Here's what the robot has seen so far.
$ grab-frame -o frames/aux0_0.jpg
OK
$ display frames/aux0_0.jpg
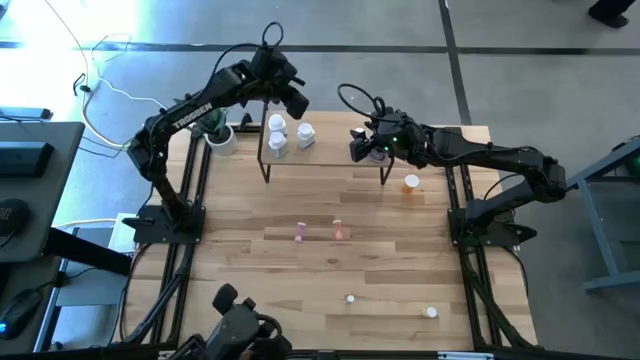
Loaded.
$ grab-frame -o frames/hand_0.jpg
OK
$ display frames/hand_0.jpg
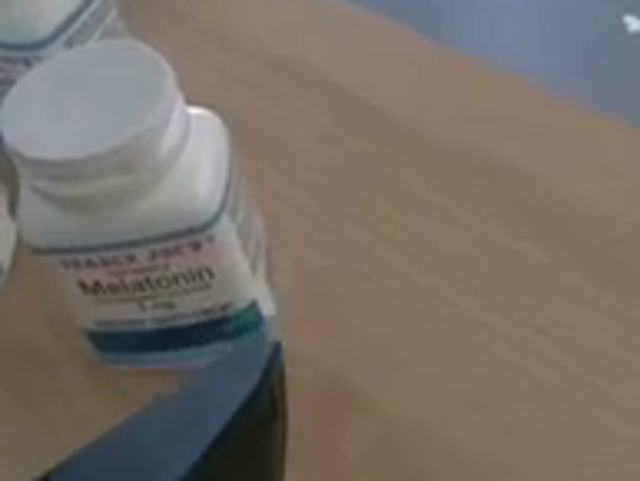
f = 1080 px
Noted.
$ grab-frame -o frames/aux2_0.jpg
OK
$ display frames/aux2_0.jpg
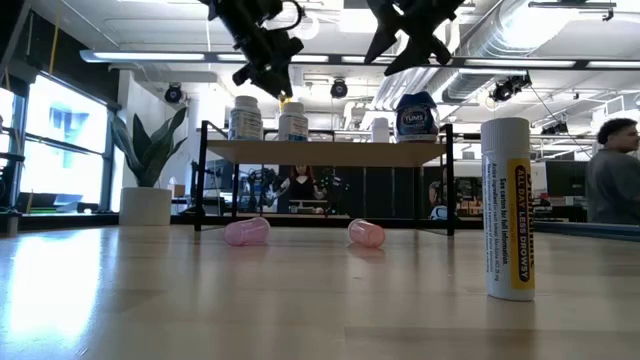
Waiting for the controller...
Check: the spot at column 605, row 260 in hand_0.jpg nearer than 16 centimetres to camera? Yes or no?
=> no
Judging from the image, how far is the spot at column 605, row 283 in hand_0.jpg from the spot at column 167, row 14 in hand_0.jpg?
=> 19.3 centimetres
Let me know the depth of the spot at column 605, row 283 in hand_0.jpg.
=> 28.2 centimetres
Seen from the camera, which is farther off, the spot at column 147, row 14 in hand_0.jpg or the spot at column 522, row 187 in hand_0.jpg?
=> the spot at column 147, row 14 in hand_0.jpg
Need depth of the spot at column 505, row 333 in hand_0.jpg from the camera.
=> 27.9 centimetres
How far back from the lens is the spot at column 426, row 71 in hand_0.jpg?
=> 34.8 centimetres
